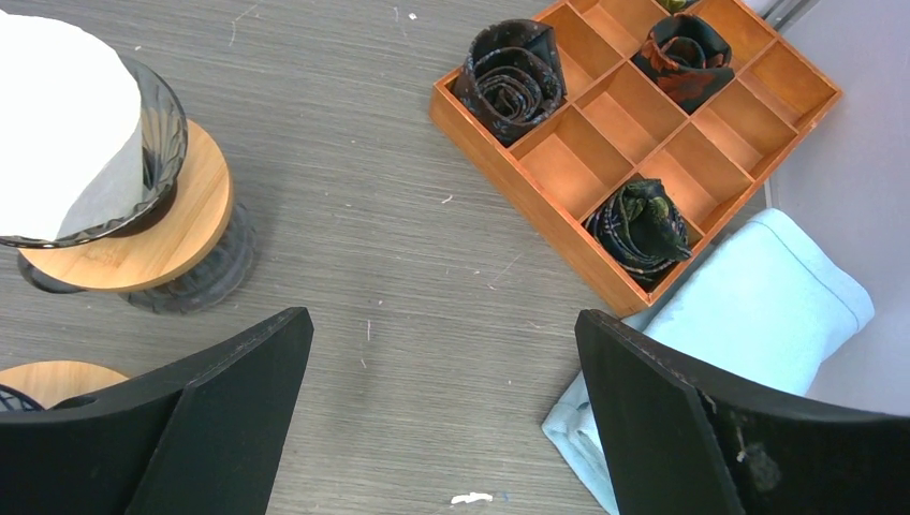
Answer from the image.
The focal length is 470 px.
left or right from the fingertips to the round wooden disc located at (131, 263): Left.
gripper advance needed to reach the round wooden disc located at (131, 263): 0.086 m.
